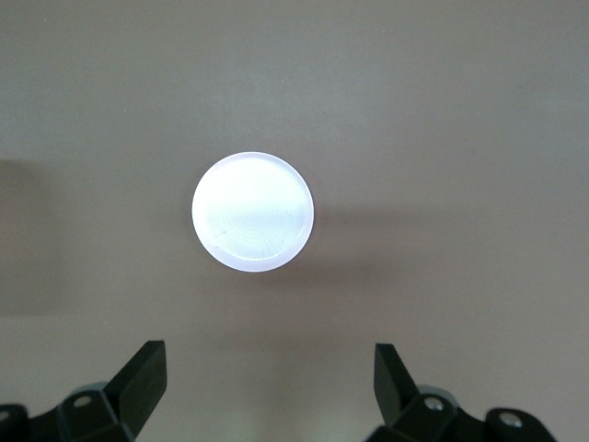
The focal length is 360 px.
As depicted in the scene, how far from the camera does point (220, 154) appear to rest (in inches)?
21.30

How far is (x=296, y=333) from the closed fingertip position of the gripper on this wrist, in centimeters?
43.9

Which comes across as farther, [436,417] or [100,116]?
[100,116]

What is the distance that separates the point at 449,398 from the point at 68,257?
2.209 ft

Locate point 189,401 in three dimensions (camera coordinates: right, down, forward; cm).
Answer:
(-18.6, 30.9, 61.0)

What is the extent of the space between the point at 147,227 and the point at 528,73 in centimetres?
61.9

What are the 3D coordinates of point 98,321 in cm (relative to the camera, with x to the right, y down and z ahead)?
(-33.1, 16.5, 58.8)

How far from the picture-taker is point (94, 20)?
1.675 feet

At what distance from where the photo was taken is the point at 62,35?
514 mm

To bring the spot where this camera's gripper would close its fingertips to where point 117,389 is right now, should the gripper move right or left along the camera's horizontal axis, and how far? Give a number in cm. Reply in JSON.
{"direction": "left", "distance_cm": 4.7}

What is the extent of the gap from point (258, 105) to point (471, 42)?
0.322 metres

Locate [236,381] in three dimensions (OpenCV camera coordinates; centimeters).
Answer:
(-10.1, 27.0, 60.1)

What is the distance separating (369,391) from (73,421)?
58.1 cm

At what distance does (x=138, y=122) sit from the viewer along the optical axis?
0.534 m

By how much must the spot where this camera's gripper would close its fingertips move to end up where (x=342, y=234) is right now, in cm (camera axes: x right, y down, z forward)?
(8.3, -4.1, 39.4)

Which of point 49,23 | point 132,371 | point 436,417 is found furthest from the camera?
point 49,23

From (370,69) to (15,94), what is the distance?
1.741 feet

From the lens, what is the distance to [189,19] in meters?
0.509

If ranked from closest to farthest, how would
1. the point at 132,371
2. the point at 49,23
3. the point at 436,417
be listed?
the point at 436,417
the point at 132,371
the point at 49,23

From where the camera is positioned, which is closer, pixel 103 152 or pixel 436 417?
pixel 436 417

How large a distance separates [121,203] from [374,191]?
1.288ft

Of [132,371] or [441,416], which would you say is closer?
[441,416]

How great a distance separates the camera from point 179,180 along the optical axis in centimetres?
54.8

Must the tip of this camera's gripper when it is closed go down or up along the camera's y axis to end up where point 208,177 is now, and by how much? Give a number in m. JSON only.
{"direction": "up", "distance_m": 0.128}

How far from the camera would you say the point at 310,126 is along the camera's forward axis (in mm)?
532

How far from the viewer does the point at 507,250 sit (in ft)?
1.825

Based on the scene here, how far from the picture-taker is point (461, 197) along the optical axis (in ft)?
1.788
